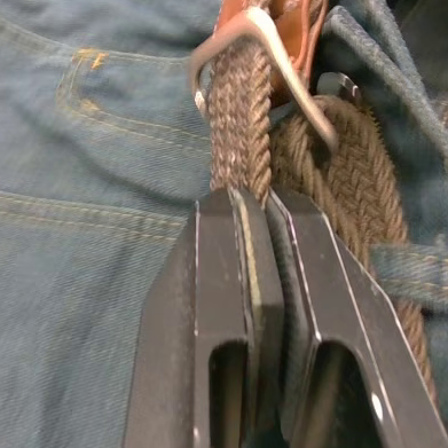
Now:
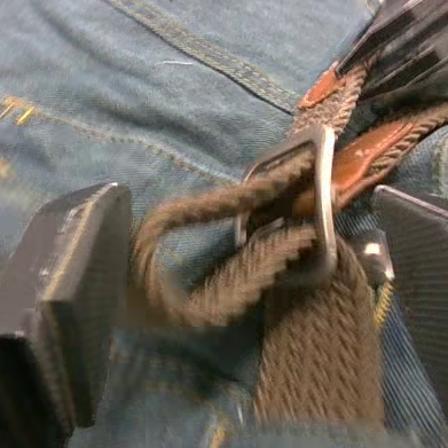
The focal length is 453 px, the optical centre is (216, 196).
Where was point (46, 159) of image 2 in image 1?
[123, 92]
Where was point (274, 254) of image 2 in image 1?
moved
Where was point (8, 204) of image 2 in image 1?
[104, 134]
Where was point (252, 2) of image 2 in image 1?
out of view
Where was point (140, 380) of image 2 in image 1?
hidden
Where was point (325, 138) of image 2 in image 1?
moved
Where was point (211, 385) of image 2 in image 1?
hidden
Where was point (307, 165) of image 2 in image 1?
moved
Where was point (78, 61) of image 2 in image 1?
[128, 1]
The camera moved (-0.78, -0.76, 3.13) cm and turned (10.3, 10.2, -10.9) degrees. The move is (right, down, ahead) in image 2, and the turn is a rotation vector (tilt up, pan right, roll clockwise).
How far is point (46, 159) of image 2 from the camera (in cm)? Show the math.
Match in image 1: (123, 92)
Lens distortion: small
Without the rotation = (123, 92) rotated by (-10.3, -10.2, 10.9) degrees = (54, 148)
Shift in y = 148 − 159 = -11 px
Pixels from centre = 148 − 196 = -48 px
Depth = (focal length × move down − pixels from centre × move ahead) / shift = (453 × (-0.76) − (-48) × 3.13) / (-11) = (-344.28 − (-150.24)) / (-11) = -194.04 / (-11) = 17.6 cm
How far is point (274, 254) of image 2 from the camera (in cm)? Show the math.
Match in image 1: it moved, so can't triangulate
Depth ≈ 11.7 cm
